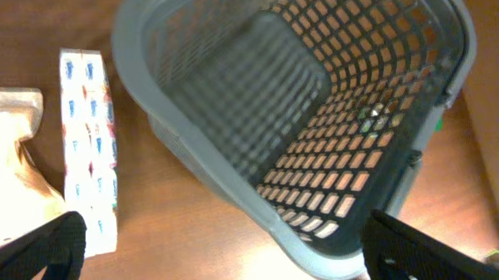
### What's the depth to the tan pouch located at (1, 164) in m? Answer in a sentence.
The range from the camera to the tan pouch located at (1, 164) is 0.347 m.

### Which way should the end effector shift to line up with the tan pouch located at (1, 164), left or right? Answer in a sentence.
Relative to the gripper, the tan pouch located at (1, 164) is on the left.

